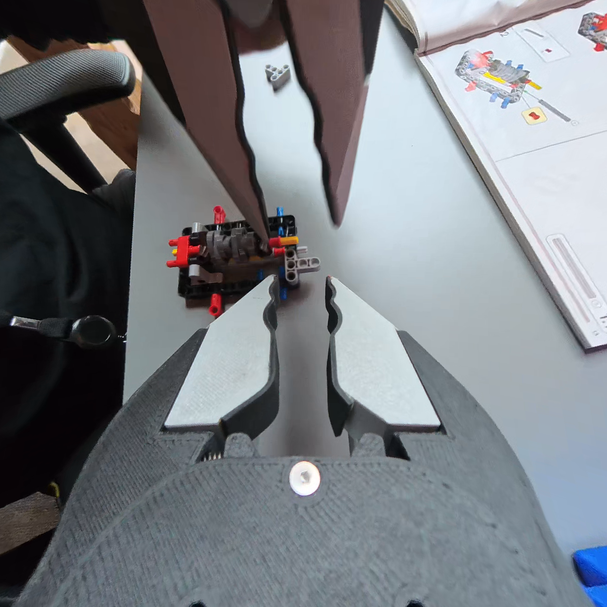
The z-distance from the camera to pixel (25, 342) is 20.2 cm.
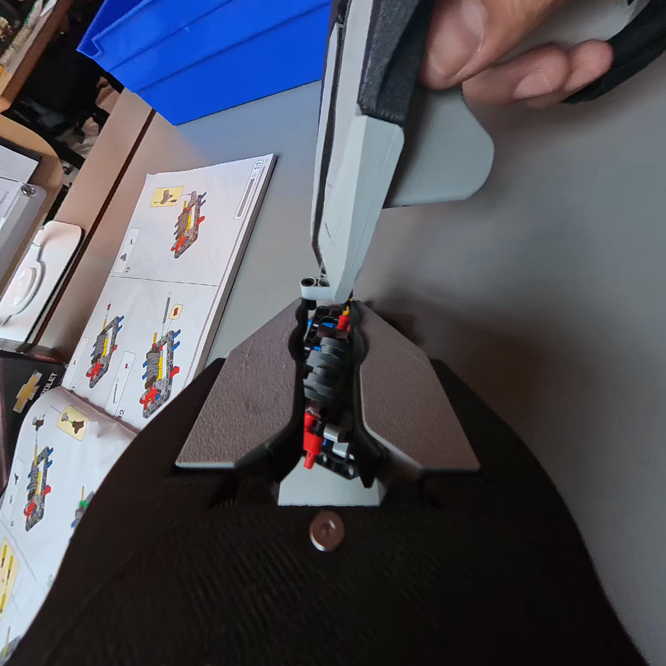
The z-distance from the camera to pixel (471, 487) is 6.1 cm.
